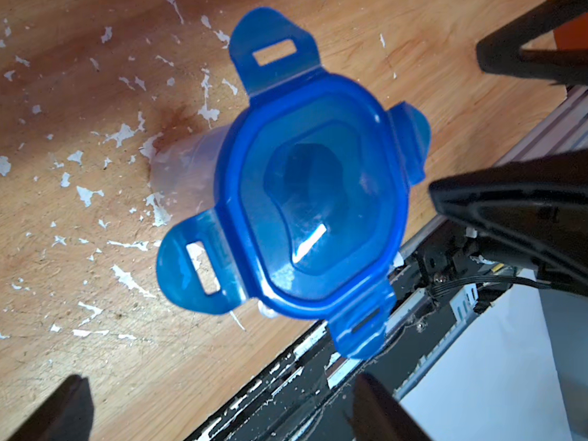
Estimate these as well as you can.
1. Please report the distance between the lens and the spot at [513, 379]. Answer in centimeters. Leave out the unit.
54
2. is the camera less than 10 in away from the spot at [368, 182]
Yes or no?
yes
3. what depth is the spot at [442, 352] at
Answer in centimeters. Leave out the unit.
45
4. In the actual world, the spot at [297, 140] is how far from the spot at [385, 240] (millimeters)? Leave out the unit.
52
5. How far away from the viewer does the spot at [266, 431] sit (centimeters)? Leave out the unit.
32
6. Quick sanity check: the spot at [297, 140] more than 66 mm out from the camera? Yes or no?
yes
